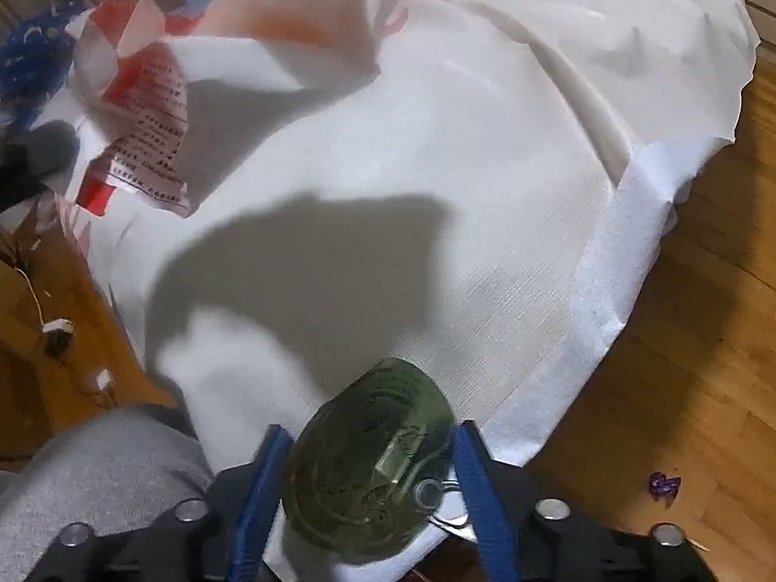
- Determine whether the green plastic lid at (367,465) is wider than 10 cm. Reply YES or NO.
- NO
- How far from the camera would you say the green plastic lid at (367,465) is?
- 4.4 in
